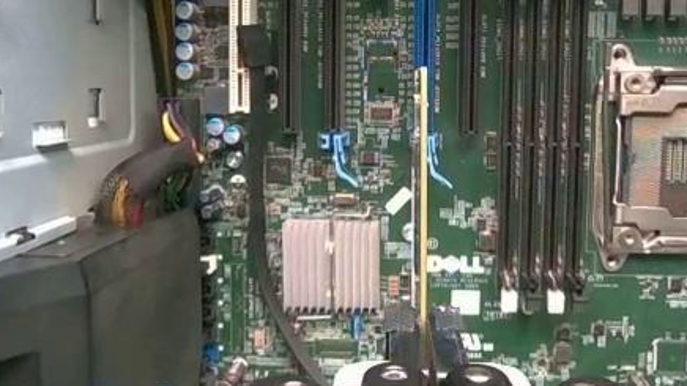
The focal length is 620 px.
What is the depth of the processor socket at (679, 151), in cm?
28.3
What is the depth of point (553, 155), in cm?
28.3
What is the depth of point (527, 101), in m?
0.28
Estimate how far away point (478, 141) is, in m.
0.29
